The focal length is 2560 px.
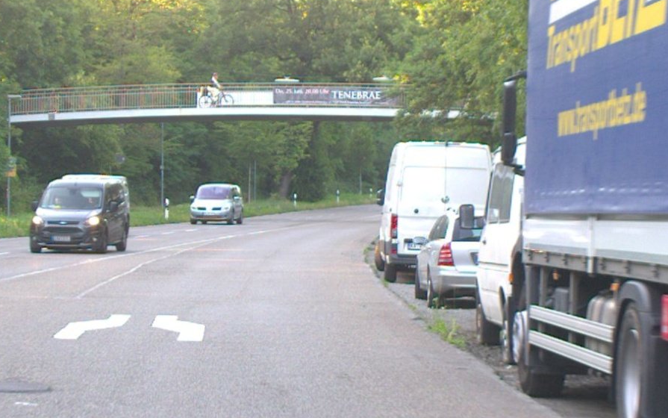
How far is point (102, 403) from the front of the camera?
710 inches

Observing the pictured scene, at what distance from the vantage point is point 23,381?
1940 centimetres

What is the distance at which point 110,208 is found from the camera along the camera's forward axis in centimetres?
6095

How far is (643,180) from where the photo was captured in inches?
634

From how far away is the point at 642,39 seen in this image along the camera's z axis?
16330 millimetres

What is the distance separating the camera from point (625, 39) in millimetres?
16948

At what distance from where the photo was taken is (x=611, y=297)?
19444 mm

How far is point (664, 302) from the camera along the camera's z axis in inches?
604

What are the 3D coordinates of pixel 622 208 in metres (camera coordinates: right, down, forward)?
(1.87, 0.00, 16.80)

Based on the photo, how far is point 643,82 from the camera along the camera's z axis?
1617 centimetres
